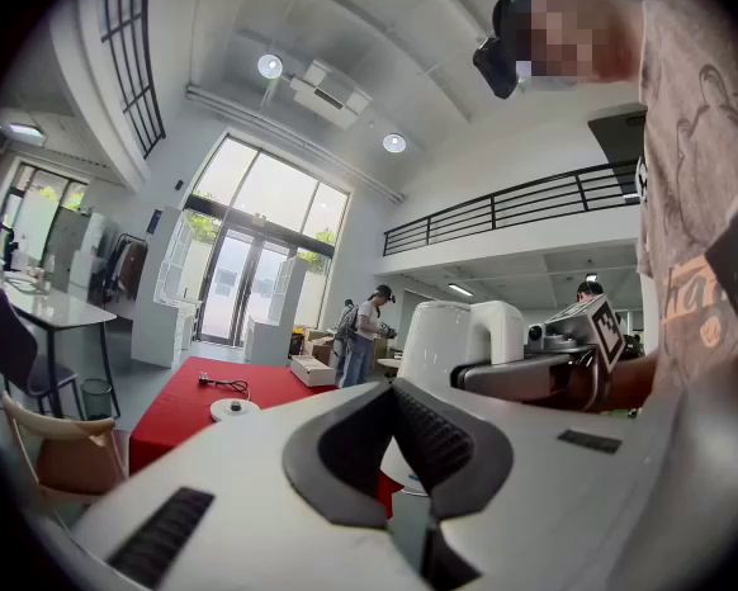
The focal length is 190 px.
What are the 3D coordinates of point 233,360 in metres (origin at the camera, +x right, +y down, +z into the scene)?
(-1.987, 0.963, 2.440)

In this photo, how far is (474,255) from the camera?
9.056ft

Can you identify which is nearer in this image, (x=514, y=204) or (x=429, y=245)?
(x=514, y=204)

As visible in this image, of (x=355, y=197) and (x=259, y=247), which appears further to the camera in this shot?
(x=355, y=197)

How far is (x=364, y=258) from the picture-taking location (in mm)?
4575

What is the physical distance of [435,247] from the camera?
3442 millimetres

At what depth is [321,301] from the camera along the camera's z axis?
416.2 cm

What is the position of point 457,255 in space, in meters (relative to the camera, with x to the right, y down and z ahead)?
(1.507, -0.685, 3.040)

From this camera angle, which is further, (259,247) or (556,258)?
(259,247)

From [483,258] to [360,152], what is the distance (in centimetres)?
387.2

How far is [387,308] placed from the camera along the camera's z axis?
495.7cm

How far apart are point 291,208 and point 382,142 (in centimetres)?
267.3

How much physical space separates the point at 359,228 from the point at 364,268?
971mm

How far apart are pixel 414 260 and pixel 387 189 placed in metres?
2.179

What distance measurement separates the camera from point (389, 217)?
5.007 m

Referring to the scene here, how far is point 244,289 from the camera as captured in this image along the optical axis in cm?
330.3

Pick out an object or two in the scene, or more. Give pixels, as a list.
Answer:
- kettle [457,336]

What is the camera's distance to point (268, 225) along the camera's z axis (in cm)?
347.8
